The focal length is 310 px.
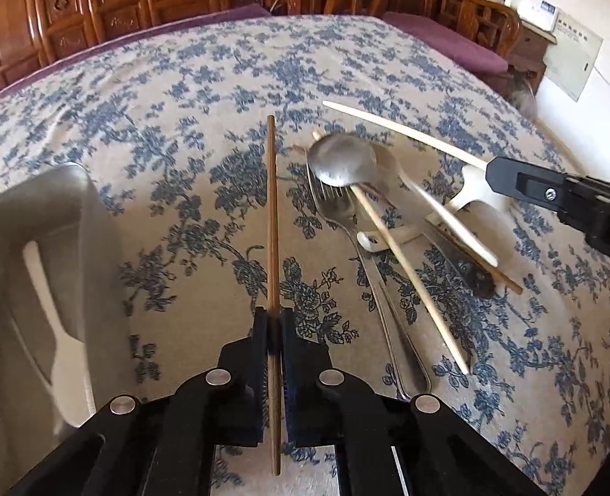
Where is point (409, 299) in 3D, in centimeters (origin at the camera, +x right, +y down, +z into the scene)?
(6.3, 3.1, 17.7)

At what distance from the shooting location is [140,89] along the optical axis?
30.1cm

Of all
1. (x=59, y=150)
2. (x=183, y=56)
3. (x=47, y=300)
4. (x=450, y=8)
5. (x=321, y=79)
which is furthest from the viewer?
(x=450, y=8)

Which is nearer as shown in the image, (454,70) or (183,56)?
(183,56)

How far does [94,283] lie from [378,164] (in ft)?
0.713

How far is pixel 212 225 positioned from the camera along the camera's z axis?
0.642 feet

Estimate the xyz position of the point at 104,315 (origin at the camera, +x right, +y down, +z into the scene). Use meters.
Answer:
(-0.095, 0.033, 0.122)

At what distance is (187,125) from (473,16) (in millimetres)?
1355

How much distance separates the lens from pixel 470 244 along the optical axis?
19.1 cm

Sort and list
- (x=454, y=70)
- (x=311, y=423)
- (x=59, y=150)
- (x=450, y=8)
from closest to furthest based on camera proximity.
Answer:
(x=311, y=423), (x=59, y=150), (x=454, y=70), (x=450, y=8)

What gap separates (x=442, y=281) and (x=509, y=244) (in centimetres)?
8.3

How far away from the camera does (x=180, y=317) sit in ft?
0.523

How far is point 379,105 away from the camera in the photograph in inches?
11.80

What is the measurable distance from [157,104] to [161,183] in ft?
0.440

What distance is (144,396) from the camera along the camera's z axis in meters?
0.132

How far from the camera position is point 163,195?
0.681 feet

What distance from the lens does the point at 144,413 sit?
6.1 cm

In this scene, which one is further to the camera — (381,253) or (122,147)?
(122,147)

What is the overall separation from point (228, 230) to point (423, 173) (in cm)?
16.5

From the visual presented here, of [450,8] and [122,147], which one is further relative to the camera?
[450,8]

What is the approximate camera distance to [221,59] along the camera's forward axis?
1.152 feet

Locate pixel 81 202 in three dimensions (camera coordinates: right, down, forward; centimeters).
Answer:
(-15.2, -3.1, 17.0)

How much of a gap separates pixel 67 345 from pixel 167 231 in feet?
0.327
